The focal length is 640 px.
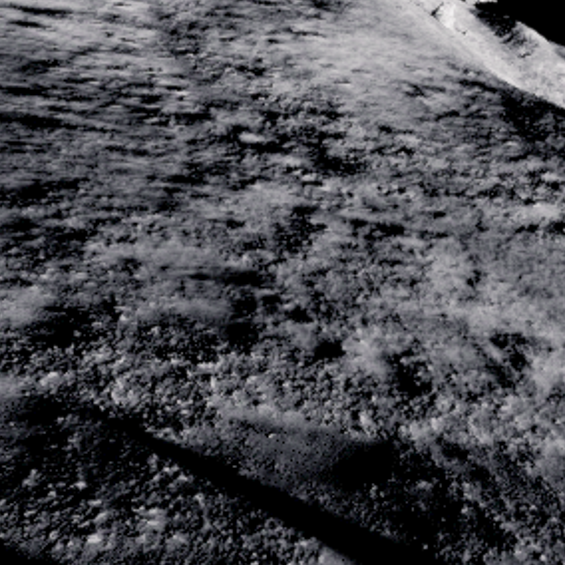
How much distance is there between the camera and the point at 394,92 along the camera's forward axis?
1164 inches

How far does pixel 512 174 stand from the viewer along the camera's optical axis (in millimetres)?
24448

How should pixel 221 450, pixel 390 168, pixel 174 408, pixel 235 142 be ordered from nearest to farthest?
pixel 221 450
pixel 174 408
pixel 235 142
pixel 390 168

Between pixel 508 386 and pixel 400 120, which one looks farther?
pixel 400 120

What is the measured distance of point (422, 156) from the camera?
74.8 ft

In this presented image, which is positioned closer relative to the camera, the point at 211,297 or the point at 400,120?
the point at 211,297

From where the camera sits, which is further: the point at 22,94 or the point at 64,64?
the point at 64,64

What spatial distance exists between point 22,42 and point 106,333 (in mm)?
14677

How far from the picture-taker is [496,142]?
27.5m

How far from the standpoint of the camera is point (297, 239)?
11746 mm

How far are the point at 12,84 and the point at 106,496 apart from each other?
13.3 metres

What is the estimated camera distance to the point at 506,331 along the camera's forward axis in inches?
449

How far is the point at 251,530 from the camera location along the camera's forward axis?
12.8 feet

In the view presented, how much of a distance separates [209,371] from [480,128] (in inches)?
993

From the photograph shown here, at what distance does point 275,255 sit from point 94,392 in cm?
575

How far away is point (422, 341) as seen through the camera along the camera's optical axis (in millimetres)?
9346

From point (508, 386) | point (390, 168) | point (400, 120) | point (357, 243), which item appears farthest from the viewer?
point (400, 120)

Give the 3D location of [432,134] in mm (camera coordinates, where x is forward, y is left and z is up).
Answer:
(25839, -5517, 5208)

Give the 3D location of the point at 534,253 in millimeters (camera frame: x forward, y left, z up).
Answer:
(17290, -6433, 566)

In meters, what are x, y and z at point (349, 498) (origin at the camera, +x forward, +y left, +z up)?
(4.74, -0.51, -1.68)

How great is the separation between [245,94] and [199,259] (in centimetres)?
1388

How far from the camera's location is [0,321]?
569 centimetres

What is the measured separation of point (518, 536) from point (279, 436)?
214 cm
